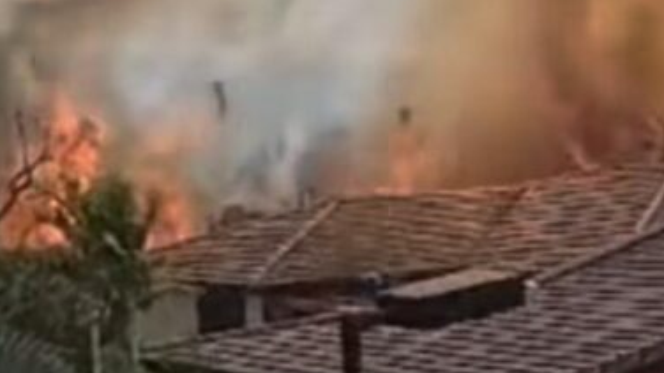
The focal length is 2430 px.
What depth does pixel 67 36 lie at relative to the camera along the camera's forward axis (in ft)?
167

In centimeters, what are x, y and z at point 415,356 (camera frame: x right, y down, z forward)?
(98, 198, 2836)

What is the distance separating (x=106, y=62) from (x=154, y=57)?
1017mm

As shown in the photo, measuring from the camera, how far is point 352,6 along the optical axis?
2113 inches

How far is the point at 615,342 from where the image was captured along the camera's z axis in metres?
27.0

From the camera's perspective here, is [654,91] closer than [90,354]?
No

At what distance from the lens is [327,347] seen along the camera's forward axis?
30.3m

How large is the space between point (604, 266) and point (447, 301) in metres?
15.3

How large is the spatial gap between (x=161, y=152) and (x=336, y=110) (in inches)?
166

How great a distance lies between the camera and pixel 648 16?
57483 mm

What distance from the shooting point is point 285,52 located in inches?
2066

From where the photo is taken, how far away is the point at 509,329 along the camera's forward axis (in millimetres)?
28426

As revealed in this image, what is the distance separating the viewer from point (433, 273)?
3736 cm

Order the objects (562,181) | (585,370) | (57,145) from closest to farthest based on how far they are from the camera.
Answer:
(585,370) < (562,181) < (57,145)

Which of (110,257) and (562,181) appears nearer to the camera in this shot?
(110,257)

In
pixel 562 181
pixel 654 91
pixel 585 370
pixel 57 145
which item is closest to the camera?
pixel 585 370

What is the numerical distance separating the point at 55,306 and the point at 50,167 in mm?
21696

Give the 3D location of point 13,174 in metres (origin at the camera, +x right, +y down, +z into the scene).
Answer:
(-6.14, -0.23, 47.31)

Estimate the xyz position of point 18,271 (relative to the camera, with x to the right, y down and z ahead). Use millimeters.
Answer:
(-3348, 909, 26185)

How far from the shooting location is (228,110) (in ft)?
170

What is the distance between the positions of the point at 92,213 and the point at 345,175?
80.0ft

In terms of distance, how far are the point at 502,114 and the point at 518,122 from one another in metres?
0.47
